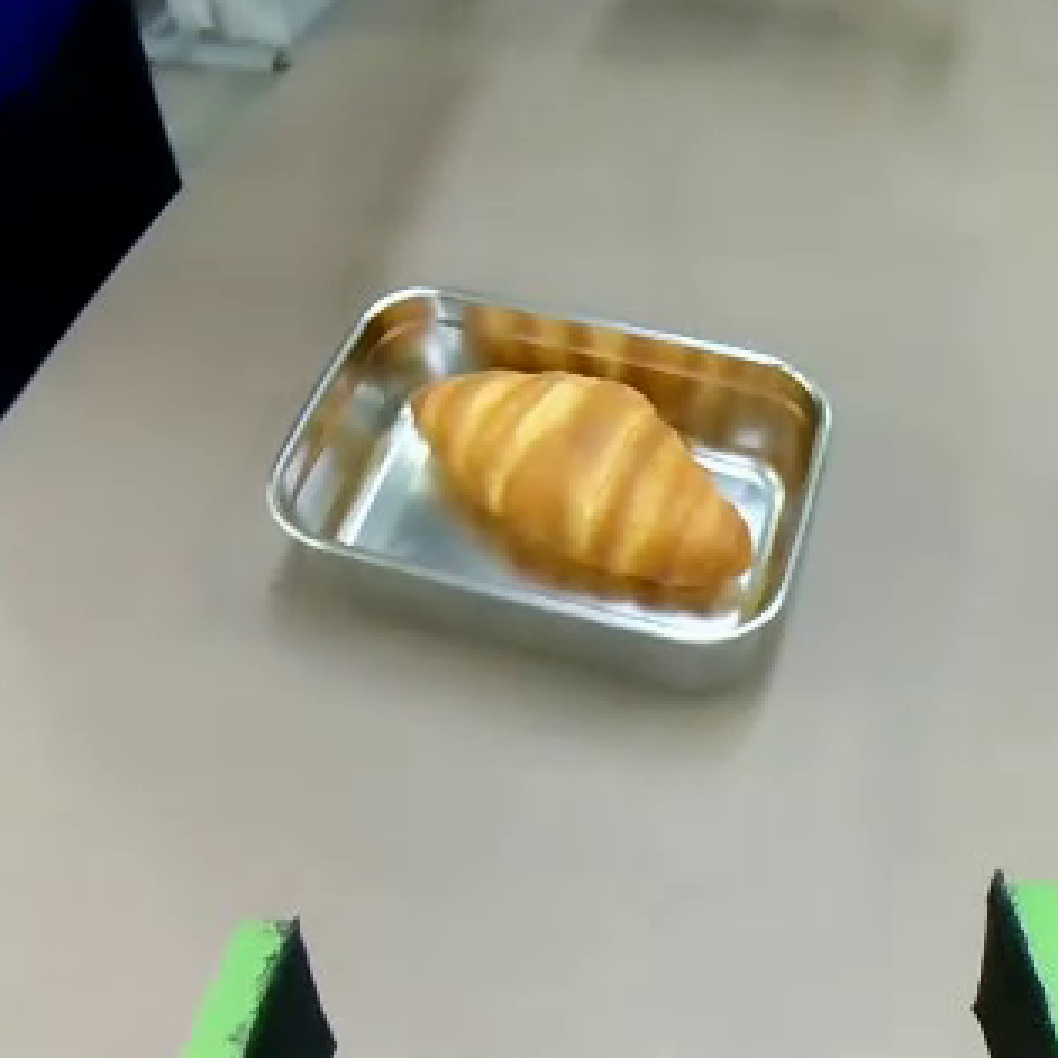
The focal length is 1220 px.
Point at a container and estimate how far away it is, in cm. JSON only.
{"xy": [409, 571], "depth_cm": 41.5}
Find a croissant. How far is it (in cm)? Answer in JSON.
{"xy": [567, 456], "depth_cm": 43.6}
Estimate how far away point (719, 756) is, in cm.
42.3
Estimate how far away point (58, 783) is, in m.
0.41
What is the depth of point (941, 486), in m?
0.49
